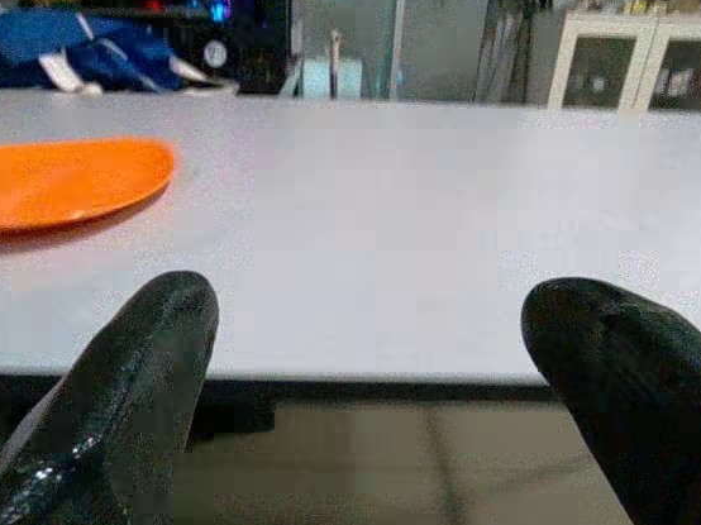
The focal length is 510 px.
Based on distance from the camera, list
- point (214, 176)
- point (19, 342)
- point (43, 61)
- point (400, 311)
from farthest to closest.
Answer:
point (43, 61), point (214, 176), point (400, 311), point (19, 342)

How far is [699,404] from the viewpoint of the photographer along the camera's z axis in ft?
0.208

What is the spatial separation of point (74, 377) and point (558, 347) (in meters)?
0.078

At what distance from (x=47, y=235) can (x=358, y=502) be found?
0.778 metres

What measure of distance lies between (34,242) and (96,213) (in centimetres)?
4.1

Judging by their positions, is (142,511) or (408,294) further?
(408,294)

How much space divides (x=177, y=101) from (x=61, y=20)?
0.355 meters

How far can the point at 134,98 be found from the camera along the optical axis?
75.9cm

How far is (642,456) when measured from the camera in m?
0.073

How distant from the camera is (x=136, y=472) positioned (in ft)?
0.206

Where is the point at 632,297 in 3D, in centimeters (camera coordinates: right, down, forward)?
(4.4, 0.6, 8.1)

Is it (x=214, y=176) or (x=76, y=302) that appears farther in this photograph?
(x=214, y=176)

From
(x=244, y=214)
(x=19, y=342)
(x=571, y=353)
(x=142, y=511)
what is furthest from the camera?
(x=244, y=214)

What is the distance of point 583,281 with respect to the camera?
0.300ft

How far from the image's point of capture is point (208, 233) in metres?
0.335

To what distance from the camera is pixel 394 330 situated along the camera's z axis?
0.252 m

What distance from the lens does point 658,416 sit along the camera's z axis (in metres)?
0.069

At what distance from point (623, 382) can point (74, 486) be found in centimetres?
7.4

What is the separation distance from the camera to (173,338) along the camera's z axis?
78mm

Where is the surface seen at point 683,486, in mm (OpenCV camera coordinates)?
(43, 29, 66)

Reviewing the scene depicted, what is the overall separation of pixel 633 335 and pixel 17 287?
28.0cm

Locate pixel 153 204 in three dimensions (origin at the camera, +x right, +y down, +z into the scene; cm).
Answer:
(-14.5, -4.3, 37.0)
